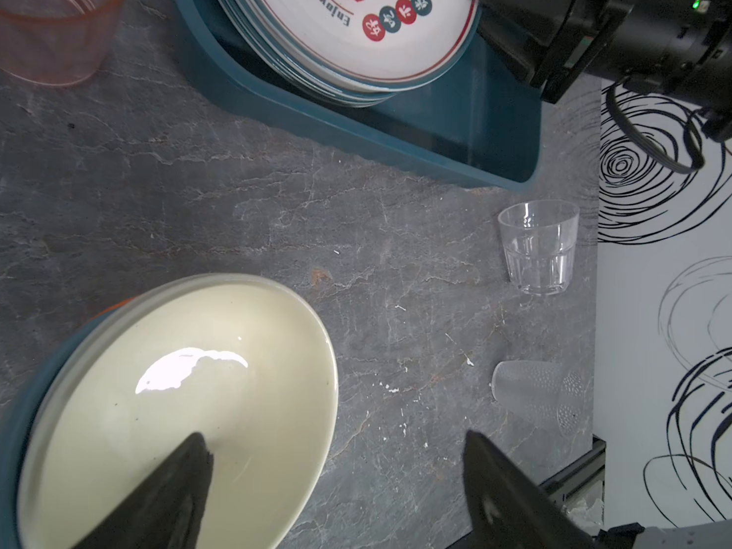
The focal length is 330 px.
Along its own axes, the gripper should go toward the top plate at column 378, row 14 by 3.2 centimeters to the right and 12.6 centimeters up.
Depth-wise, along the approach, the top plate at column 378, row 14 lies in front of the fingers by 21.2 centimeters.
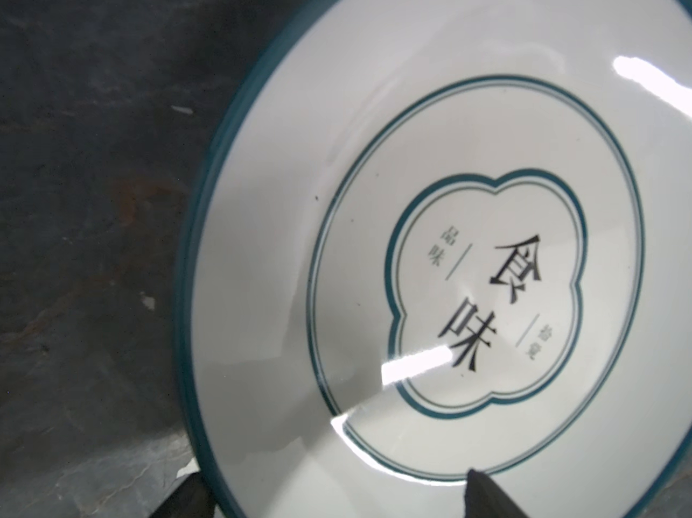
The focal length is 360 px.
Along its own axes, the gripper should go toward the plate at column 470, row 239 by 4.5 centimeters to the right and 4.6 centimeters up.
Depth-wise, along the approach, the plate at column 470, row 239 lies in front of the fingers by 5.1 centimeters.
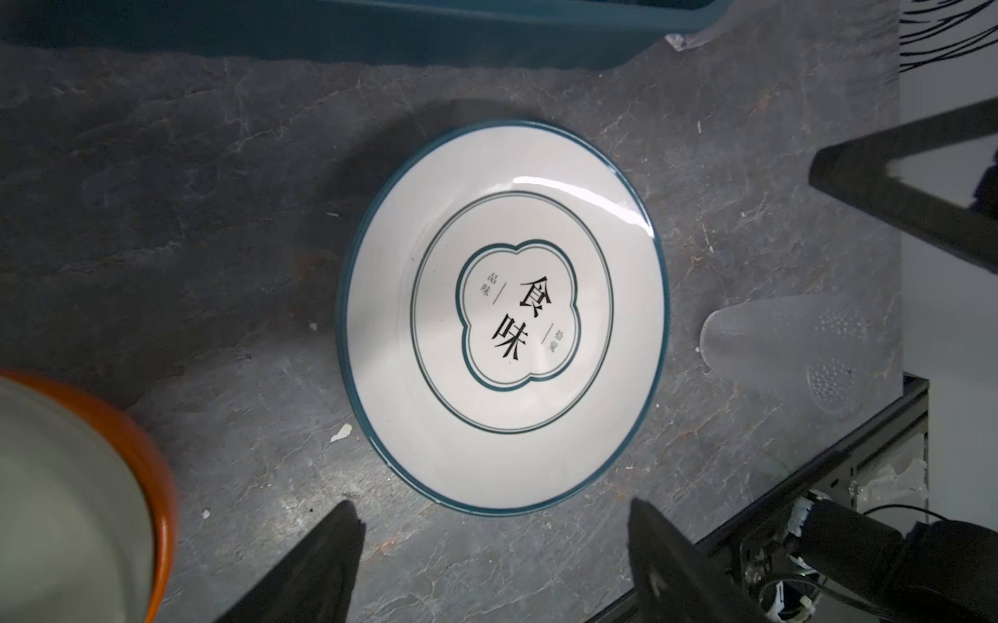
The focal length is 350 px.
Along its own axes, the gripper should go toward the plate at column 504, row 303 by 0.8 centimeters to the right and 0.2 centimeters up.
Depth-wise, along the approach, the plate at column 504, row 303 lies in front of the fingers by 12.5 centimeters.
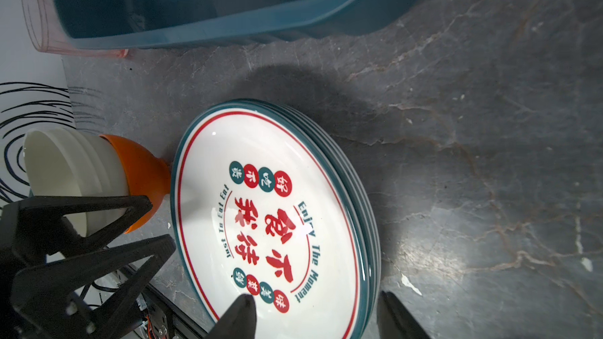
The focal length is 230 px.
Along its own axes, the gripper should go toward the plastic bin at column 117, row 11 by 21.2 centimeters to the left and 12.6 centimeters up.
Depth-wise, along the approach, the plastic bin at column 117, row 11 lies in front of the fingers by 23.6 centimeters.
